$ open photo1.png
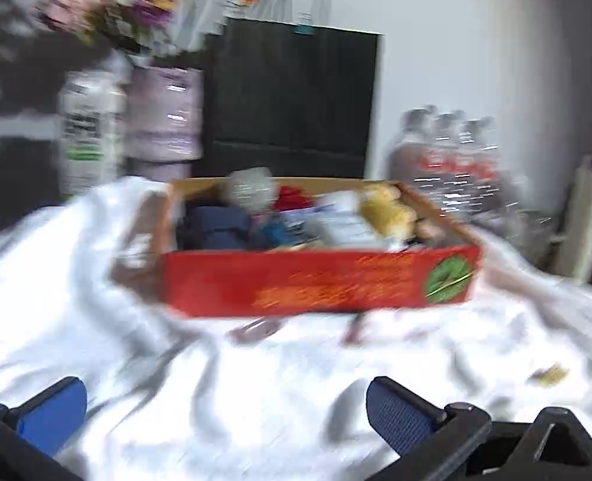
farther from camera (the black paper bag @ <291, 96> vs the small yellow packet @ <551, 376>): black paper bag
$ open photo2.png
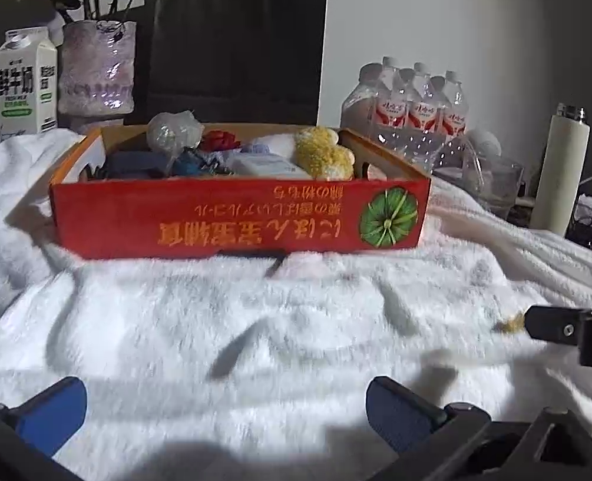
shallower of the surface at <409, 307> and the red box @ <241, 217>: surface at <409, 307>
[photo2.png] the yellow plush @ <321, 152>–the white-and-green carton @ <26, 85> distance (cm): 41
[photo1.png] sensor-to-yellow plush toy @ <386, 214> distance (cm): 52
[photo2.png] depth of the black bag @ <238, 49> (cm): 59
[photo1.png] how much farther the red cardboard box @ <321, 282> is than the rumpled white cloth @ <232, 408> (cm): 13
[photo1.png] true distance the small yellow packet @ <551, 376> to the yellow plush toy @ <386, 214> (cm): 27
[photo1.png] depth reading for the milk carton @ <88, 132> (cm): 56
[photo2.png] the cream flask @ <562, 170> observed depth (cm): 55
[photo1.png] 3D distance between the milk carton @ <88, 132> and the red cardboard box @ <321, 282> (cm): 40
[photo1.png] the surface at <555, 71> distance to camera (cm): 78
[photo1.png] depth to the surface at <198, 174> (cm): 68
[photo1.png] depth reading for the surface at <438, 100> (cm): 78
